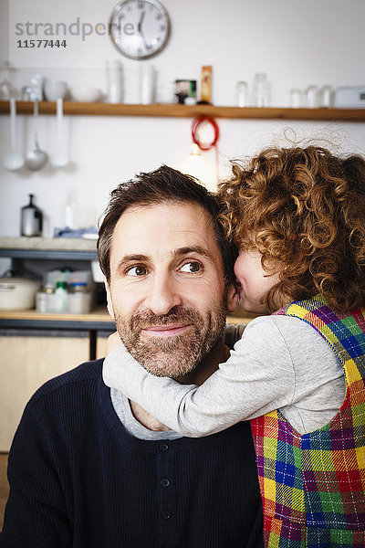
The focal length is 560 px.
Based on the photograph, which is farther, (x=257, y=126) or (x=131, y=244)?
(x=257, y=126)

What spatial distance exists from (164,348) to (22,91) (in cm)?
325

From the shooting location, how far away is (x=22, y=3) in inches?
154

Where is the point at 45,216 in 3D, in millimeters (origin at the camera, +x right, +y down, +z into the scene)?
(-1016, -429, 4129)

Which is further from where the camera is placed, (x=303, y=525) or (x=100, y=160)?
(x=100, y=160)

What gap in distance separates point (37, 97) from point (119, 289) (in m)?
2.98

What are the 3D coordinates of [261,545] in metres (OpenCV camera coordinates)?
(0.17, 0.60, 1.22)

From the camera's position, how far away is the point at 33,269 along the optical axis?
410 cm

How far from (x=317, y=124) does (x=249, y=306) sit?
2.99m

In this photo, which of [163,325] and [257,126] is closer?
[163,325]

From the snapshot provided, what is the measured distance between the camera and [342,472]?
3.64ft

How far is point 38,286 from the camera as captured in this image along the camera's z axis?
3471 millimetres

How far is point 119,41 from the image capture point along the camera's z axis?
3.98 metres

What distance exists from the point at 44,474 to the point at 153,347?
378 mm

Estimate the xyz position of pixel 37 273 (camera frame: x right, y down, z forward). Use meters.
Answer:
(-1.06, 0.00, 4.10)

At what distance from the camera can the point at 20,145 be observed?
4.06m

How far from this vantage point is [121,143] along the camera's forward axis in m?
4.06

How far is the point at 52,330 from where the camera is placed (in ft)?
10.5

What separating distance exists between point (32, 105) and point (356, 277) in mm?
3147

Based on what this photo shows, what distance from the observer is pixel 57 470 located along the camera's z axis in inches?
49.6

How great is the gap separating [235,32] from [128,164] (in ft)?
3.98
